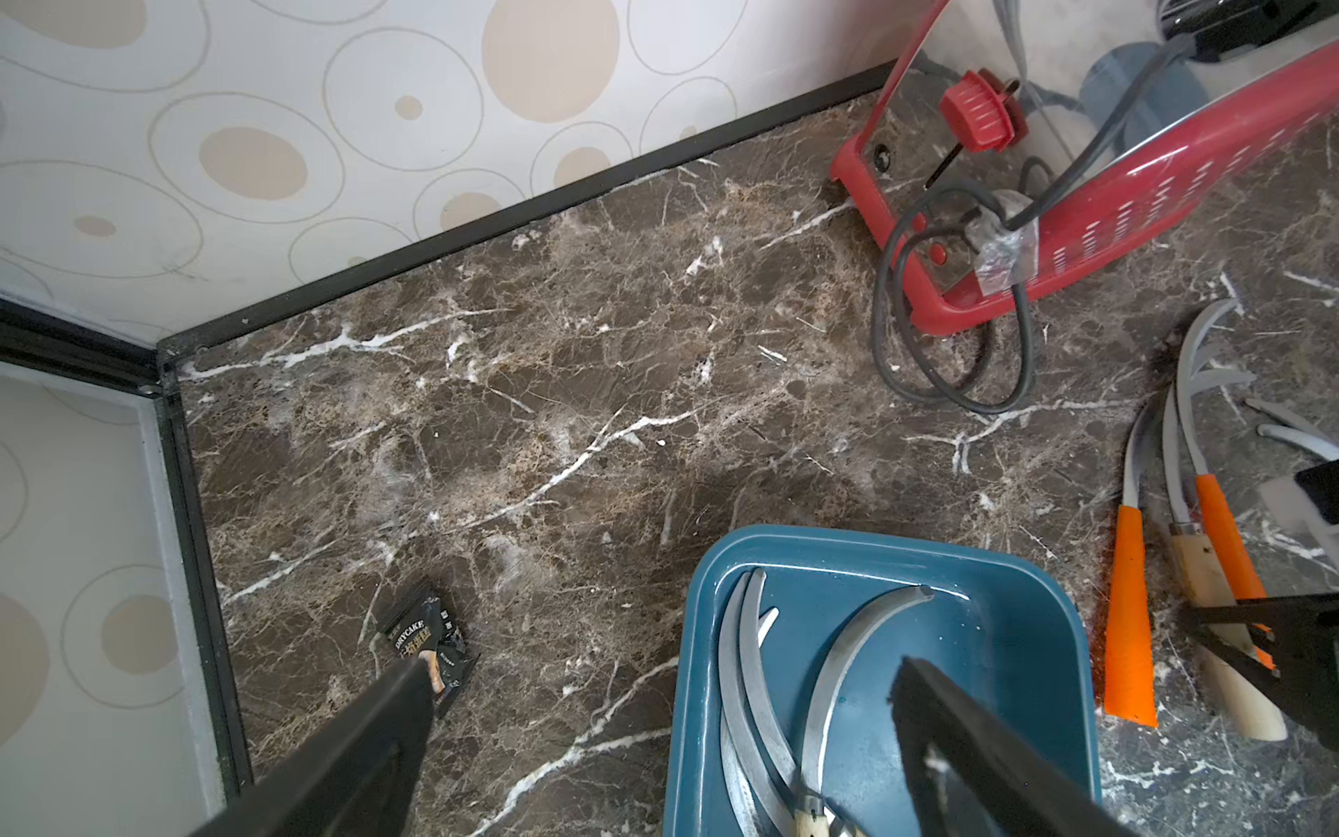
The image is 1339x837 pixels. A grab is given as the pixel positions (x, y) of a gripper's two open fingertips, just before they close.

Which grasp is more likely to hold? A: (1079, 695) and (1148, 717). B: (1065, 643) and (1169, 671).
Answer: B

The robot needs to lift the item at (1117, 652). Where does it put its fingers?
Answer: [[1086, 594], [1152, 614]]

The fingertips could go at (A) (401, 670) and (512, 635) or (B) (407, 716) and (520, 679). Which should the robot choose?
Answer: A

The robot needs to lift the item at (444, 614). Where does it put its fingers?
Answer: [[386, 670], [498, 640]]

